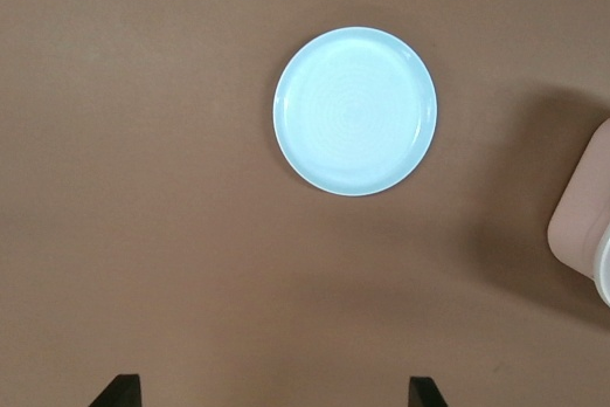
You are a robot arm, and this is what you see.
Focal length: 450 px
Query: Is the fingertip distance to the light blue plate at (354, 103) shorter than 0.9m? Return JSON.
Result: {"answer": true}
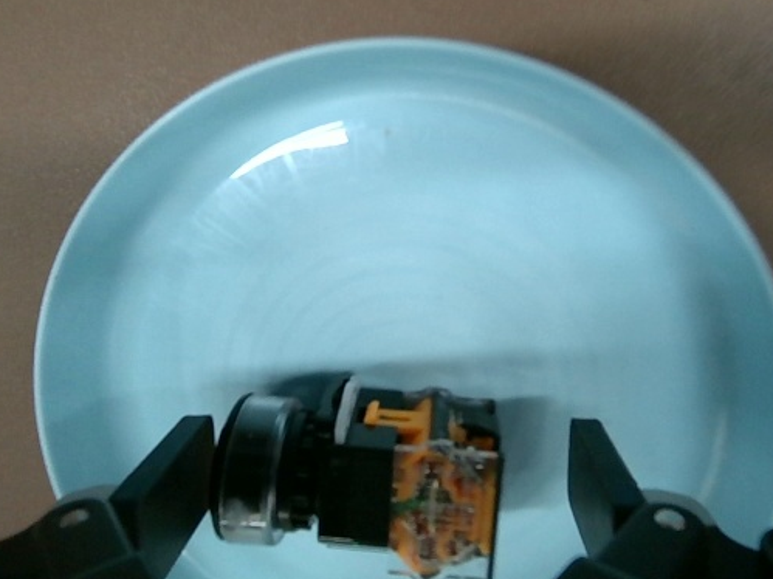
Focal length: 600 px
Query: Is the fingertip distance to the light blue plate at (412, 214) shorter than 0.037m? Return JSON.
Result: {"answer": false}
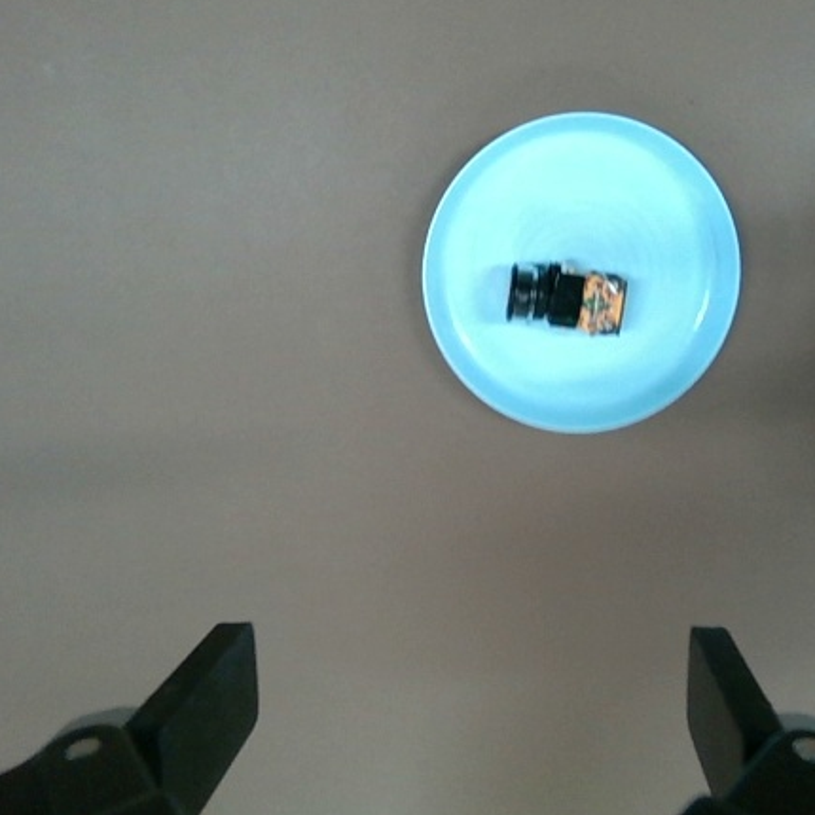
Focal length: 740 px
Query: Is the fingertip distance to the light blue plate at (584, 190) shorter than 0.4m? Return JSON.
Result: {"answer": true}
